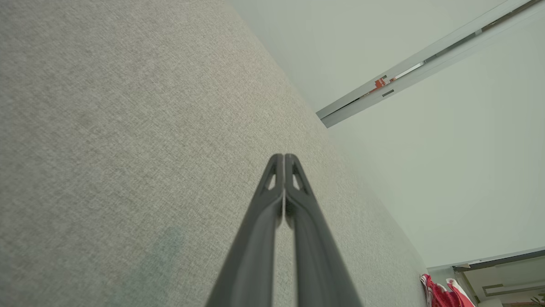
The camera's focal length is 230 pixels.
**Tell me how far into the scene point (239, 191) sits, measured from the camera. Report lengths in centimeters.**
Estimated at 20.0 centimeters.

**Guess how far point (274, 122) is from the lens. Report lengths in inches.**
It's about 11.2 inches away.

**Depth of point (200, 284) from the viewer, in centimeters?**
The camera is 15.0 centimeters from point (200, 284).

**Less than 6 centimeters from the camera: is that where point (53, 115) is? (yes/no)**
No.

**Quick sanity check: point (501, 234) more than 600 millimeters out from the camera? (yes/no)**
Yes.

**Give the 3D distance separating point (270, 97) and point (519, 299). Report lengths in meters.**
It comes to 4.905 meters.

